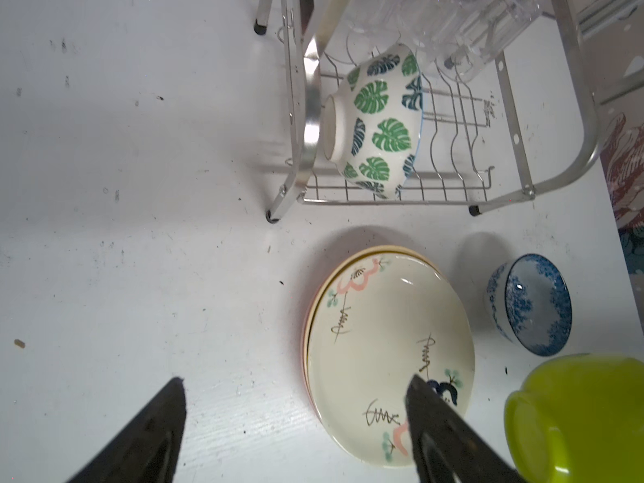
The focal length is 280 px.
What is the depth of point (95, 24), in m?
0.291
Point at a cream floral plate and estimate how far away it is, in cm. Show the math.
Pixel: (389, 329)
Opposite edges: (320, 418), (453, 290)
Span in pixels = √((453 − 320)² + (418 − 290)²) = 185 px
Actual span ≈ 19.9 cm
Distance from the camera = focal length × actual span ÷ span in pixels = 280 × 19.9 ÷ 185 = 30.1 cm
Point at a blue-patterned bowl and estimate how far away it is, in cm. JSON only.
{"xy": [525, 296], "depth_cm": 39.6}
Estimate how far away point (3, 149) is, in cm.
24.9
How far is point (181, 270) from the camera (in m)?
0.277
